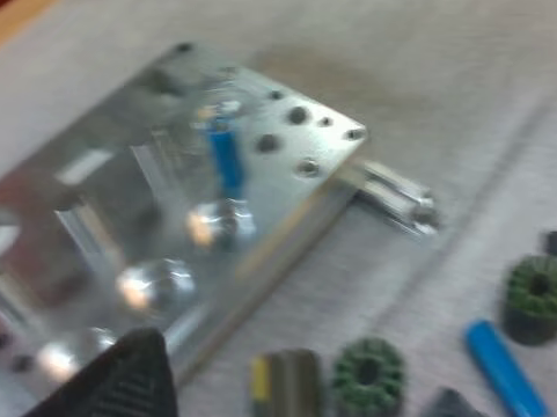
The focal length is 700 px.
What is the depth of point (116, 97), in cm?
48.2
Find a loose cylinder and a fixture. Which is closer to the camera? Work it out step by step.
Loose cylinder: at (503, 386), depth ≈ 37.2 cm
Fixture: at (151, 212), depth ≈ 42.2 cm
Compare the depths: 37.2 < 42.2
Answer: loose cylinder
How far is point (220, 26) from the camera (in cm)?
61.1
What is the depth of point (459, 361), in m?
0.400
